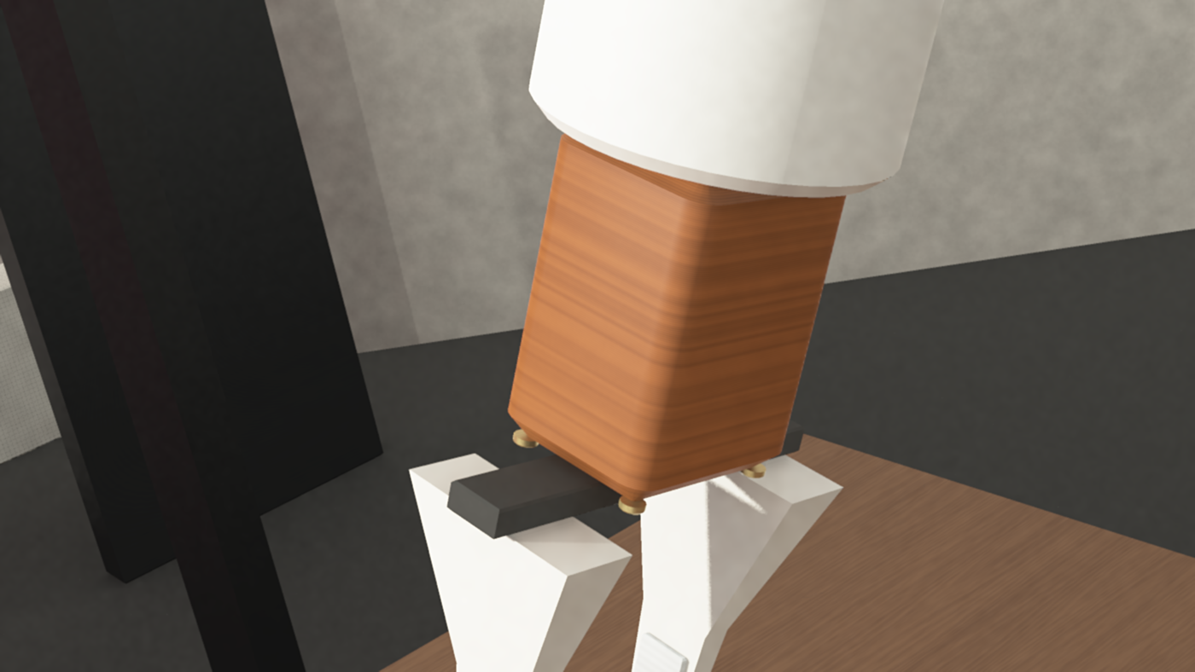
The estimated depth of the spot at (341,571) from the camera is 2.85 metres.
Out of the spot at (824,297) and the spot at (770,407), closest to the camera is the spot at (770,407).
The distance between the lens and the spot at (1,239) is 2.76 metres.
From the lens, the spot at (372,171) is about 3.51 metres away.
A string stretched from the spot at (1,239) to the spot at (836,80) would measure 2.62 metres.
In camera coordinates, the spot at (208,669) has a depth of 2.66 metres.
